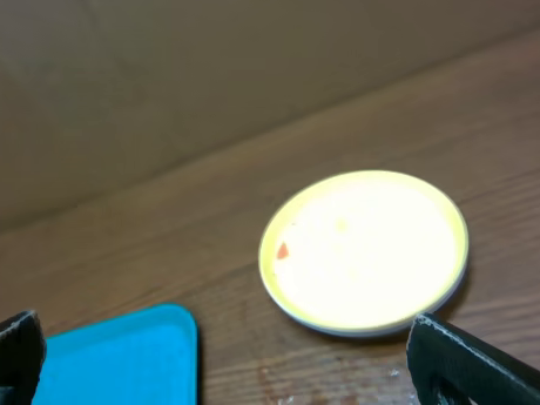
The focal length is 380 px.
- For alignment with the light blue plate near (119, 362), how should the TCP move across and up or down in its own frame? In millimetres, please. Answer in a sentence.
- The sideways and vertical offset from the gripper's axis to the light blue plate near (119, 362) is 111 mm left and 253 mm down.
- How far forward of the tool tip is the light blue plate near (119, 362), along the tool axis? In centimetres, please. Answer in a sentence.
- Moving straight along its axis, the tool tip reaches the level of the light blue plate near (119, 362) after 21.2 cm.
